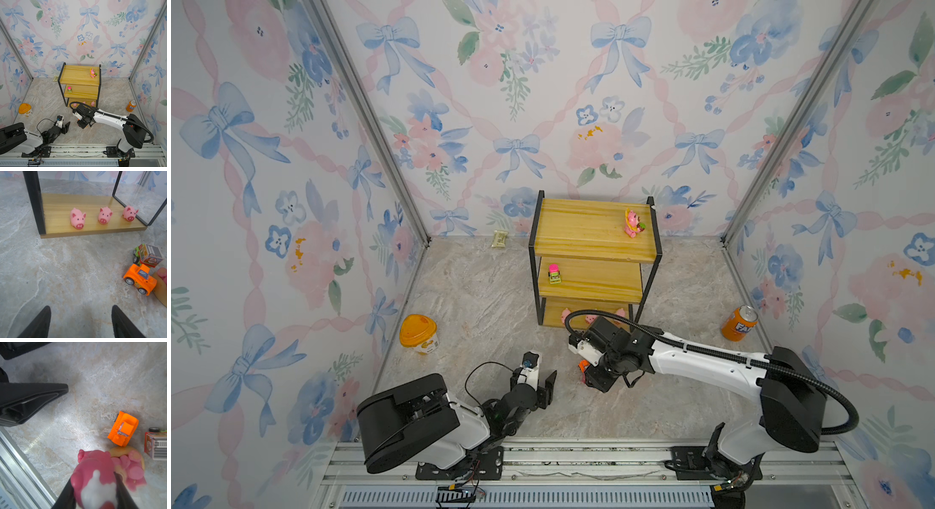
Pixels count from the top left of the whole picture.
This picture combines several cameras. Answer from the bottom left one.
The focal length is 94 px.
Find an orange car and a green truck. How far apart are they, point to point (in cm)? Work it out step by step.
Orange car: at (123, 428), depth ≈ 11.2 cm
Green truck: at (165, 444), depth ≈ 10.4 cm
Difference in the image plane ≈ 4.8 cm
Depth difference = 11.2 - 10.4 = 0.8 cm
Total distance = sqrt(difference in the image plane^2 + depth difference^2) = sqrt(4.8^2 + 0.8^2) = 4.9 cm
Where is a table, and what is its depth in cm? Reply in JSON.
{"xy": [98, 385], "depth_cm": 14.2}
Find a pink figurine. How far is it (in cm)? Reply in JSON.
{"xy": [88, 467], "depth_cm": 6.9}
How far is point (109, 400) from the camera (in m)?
0.143
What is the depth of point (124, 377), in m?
0.135
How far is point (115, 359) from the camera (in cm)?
13.3
